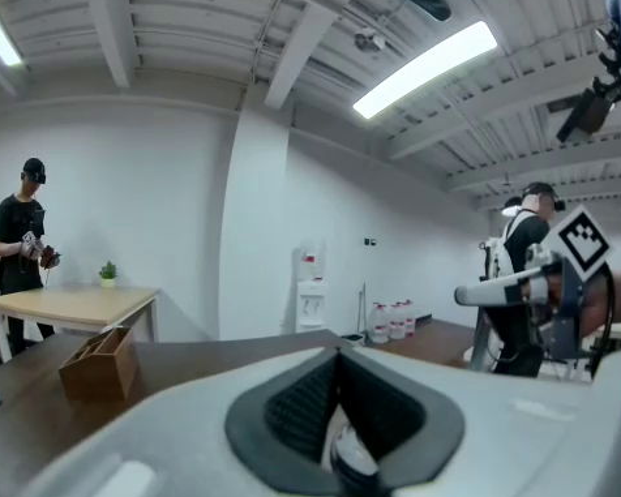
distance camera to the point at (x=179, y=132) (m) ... 1.57
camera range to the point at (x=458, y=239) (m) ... 3.46
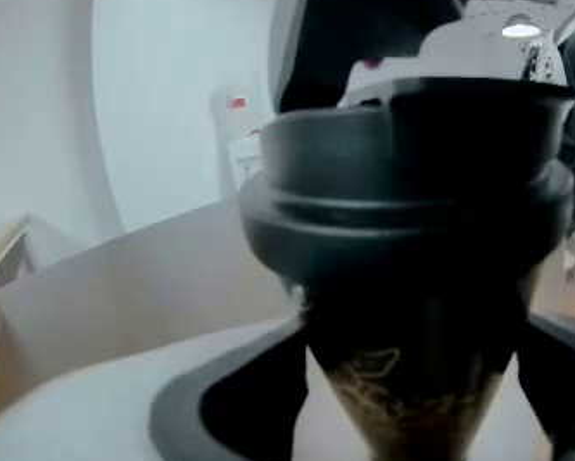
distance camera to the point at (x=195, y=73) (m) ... 1.66
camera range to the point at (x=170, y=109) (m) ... 1.48
